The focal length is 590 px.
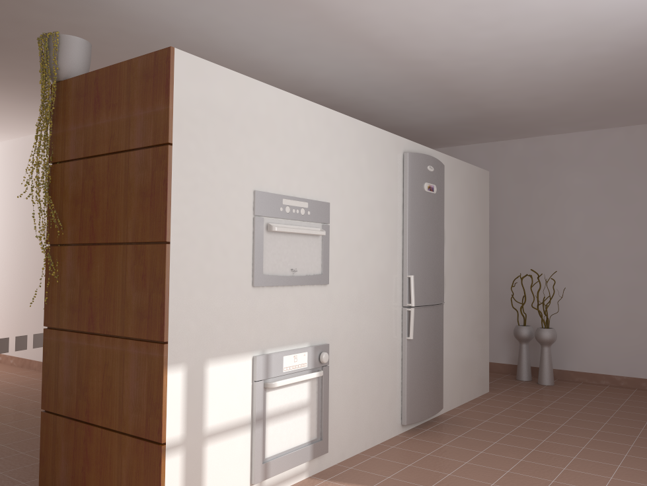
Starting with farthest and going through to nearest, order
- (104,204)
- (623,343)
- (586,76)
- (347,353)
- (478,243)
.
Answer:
(623,343)
(478,243)
(586,76)
(347,353)
(104,204)

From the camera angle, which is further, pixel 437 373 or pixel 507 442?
pixel 437 373

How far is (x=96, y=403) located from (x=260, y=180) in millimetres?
1242

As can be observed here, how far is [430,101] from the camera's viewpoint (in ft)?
16.0

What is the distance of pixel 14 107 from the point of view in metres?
5.22

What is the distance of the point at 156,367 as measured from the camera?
7.73 ft

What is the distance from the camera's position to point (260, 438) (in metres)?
2.75

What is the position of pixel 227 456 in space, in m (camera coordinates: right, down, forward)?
(-0.43, 0.95, 2.61)

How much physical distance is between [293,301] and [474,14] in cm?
184

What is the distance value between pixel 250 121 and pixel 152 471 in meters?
1.58

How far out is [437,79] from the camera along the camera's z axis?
4.32m

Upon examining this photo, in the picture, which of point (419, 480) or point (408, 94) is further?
point (408, 94)

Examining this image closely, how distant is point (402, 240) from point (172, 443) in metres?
2.16

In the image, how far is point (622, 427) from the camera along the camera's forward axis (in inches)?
163

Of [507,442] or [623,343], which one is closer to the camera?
[507,442]

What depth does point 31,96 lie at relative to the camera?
4886mm

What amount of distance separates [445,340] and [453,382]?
15.1 inches

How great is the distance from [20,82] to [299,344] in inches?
125

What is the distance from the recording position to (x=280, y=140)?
2.94m

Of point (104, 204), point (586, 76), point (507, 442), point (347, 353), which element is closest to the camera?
point (104, 204)

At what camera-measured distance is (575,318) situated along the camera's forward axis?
5862mm

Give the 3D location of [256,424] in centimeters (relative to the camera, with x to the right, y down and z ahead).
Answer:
(-31, 85, 274)

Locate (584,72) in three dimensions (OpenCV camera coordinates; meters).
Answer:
(1.84, -1.20, 4.13)
